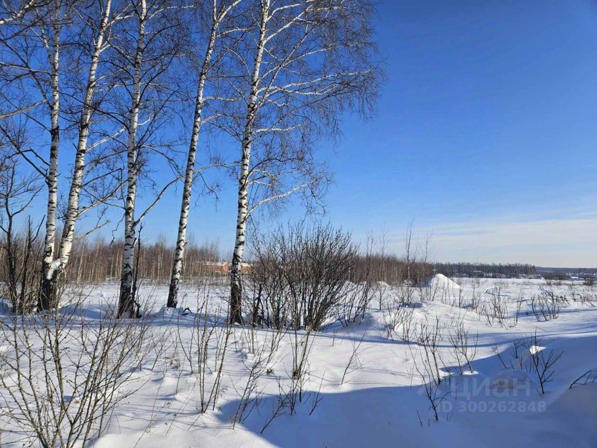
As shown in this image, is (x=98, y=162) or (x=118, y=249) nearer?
(x=98, y=162)

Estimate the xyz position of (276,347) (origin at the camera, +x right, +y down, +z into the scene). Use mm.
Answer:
(-280, 1536, 4176)

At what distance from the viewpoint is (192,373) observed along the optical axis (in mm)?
3584

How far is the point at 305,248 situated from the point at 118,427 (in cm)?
406

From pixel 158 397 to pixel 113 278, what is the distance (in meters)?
29.6

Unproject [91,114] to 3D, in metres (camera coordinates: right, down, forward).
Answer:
(-4.68, -2.48, 7.59)

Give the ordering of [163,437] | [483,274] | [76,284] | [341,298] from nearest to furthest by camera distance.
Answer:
[163,437], [341,298], [76,284], [483,274]

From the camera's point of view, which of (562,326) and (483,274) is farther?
(483,274)

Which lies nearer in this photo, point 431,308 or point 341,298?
point 341,298

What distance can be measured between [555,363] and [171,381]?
162 inches

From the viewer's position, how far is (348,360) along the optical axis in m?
4.34

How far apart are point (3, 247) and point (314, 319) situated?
16.3 feet

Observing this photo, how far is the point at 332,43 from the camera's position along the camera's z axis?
25.9ft

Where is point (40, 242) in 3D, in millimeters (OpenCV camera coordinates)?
(-6769, 482, 8797)

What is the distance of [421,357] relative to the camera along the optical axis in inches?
163

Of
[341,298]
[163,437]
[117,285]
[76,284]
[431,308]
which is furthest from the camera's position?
[117,285]

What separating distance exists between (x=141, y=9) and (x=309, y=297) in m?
7.14

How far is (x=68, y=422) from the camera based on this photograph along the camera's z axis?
2580mm

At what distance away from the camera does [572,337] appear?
14.4ft

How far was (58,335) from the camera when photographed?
209 centimetres

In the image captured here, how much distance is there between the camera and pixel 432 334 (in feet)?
19.1

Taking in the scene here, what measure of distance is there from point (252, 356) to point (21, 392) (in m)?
2.62

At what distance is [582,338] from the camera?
407 cm
